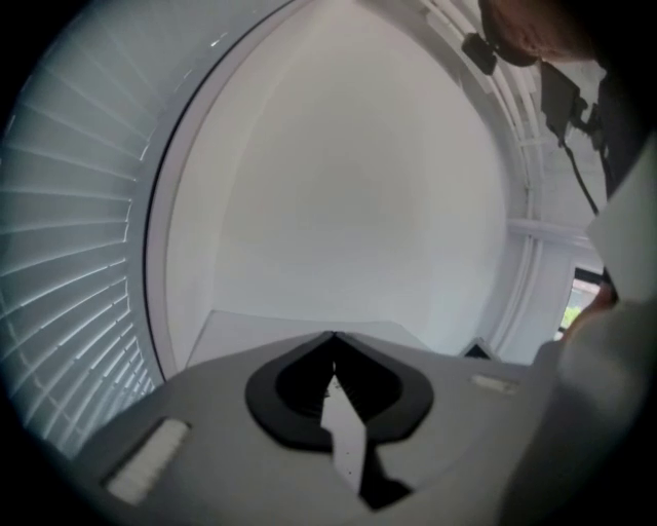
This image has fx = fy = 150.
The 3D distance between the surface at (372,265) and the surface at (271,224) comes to 0.364 m.
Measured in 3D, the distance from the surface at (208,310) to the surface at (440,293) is 1.016 m.
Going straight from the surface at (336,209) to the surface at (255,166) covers 0.262 m.
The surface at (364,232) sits 0.509 m from the camera.
